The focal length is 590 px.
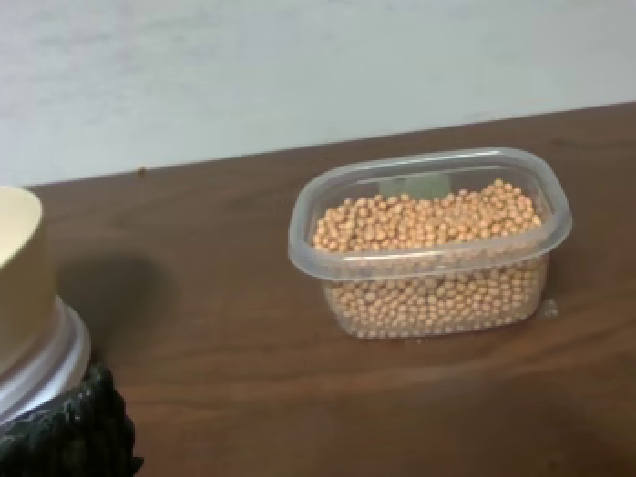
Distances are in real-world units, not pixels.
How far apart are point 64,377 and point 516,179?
293mm

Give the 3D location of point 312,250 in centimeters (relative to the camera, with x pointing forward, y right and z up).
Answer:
(32.7, -0.2, -0.6)

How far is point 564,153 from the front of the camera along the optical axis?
0.515 m

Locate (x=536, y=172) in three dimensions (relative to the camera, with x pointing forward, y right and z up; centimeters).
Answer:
(35.4, 13.7, 4.2)

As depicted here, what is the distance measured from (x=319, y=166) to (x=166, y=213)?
147mm

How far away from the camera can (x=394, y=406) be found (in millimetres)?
314

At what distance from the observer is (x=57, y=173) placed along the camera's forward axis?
0.649 m

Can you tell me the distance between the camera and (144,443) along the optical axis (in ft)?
1.092

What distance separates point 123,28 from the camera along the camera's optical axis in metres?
0.564

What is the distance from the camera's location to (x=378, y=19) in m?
0.546

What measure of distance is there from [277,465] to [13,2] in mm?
477

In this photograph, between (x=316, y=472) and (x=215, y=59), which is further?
(x=215, y=59)

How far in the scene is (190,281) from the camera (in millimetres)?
458

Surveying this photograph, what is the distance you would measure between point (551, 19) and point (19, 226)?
18.73 inches

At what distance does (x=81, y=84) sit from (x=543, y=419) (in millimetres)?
514

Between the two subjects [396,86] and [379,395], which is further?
[396,86]

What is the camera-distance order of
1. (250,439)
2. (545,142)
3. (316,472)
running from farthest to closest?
(545,142)
(250,439)
(316,472)

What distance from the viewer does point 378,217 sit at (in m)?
0.373

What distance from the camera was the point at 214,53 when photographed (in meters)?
0.572

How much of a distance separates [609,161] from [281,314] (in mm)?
316

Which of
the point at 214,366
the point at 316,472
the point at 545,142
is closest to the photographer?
the point at 316,472

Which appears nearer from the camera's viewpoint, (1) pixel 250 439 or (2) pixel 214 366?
(1) pixel 250 439

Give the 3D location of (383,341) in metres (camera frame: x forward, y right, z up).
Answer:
(0.359, 0.041, -0.062)
